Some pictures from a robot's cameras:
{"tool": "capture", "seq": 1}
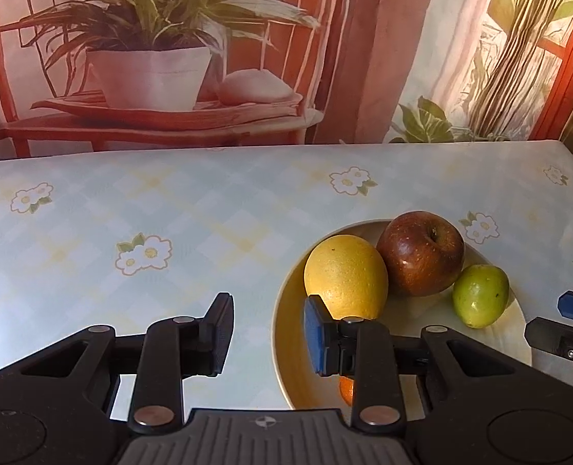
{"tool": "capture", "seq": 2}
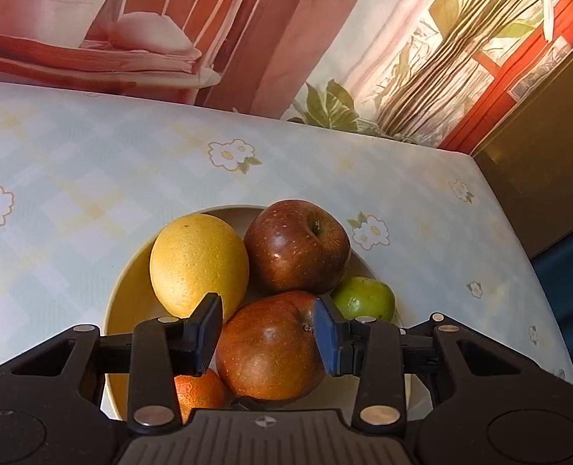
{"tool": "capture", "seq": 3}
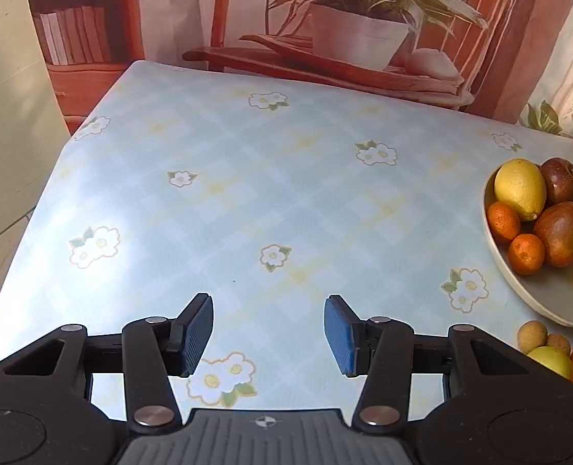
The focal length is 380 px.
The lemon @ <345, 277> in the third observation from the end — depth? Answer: 22.6 centimetres
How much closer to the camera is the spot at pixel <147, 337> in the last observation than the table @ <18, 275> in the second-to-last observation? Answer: 8.8 centimetres
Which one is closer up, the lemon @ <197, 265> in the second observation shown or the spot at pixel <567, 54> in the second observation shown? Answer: The lemon @ <197, 265> in the second observation shown
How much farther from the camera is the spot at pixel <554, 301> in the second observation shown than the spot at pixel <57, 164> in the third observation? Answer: 33.1 centimetres
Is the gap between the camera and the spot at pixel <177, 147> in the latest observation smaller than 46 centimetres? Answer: Yes
